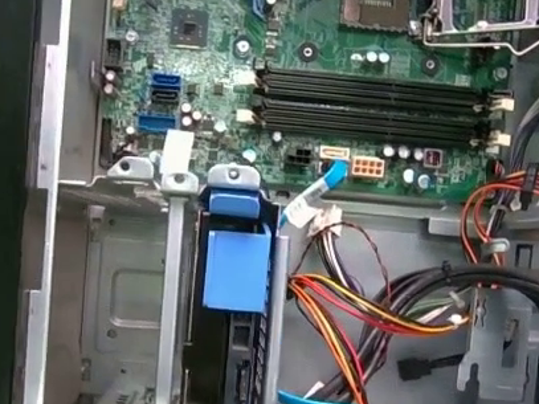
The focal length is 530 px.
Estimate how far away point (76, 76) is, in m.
0.266
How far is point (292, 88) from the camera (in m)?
0.312
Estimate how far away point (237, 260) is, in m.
0.178
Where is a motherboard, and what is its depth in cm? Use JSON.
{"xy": [274, 45], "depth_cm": 31.6}
